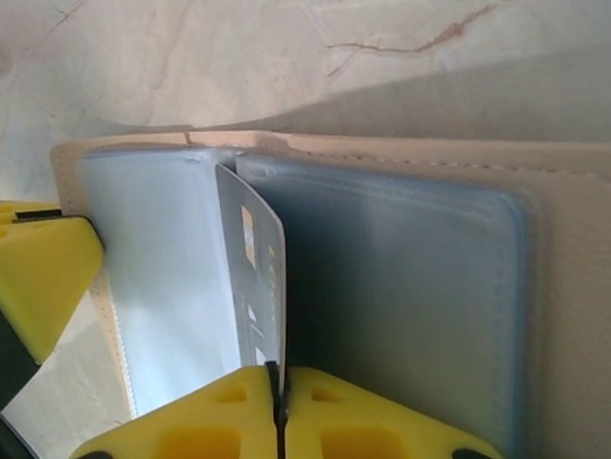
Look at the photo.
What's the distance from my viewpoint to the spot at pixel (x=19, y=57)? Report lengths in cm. Around 18.2 cm.
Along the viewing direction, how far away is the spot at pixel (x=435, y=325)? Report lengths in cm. Around 8.8 cm.
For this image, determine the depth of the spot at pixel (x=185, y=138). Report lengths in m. Around 0.129 m.
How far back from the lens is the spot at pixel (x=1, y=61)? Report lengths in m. Around 0.195 m.
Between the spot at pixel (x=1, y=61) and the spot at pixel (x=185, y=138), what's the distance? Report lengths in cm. Around 12.1 cm.
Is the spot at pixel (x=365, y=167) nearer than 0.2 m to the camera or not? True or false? True.
